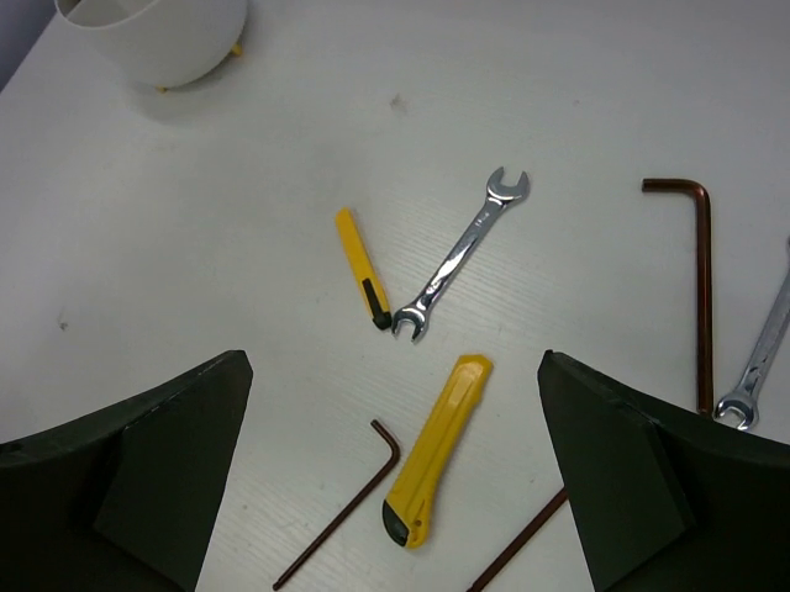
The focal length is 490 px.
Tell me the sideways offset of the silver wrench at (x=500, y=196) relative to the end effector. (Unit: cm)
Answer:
right 7.7
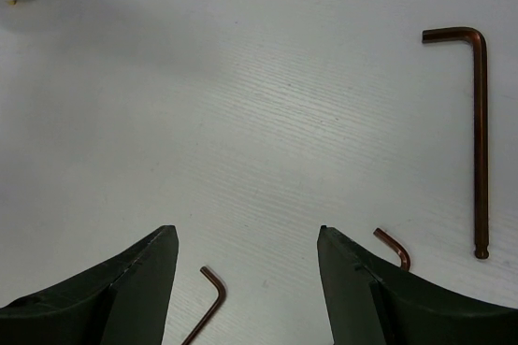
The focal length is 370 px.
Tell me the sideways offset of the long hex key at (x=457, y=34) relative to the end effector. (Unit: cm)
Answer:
right 14.5
